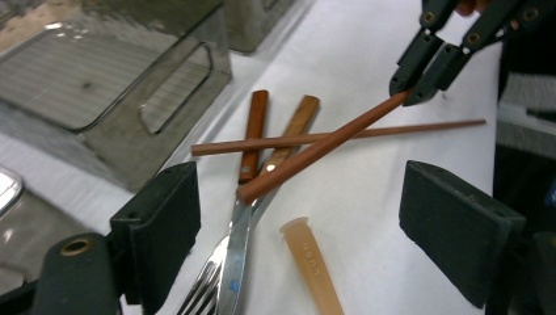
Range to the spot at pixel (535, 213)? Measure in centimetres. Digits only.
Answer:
22.2
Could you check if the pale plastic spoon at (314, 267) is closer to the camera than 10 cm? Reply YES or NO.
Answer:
NO
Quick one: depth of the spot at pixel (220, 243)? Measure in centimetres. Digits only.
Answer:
19.3
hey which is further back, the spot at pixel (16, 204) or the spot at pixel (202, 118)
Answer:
spot at pixel (202, 118)
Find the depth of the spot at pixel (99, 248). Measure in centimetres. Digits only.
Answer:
6.0
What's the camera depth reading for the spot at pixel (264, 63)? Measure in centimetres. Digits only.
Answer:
30.1
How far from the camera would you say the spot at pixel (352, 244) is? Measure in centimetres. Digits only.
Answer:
19.1
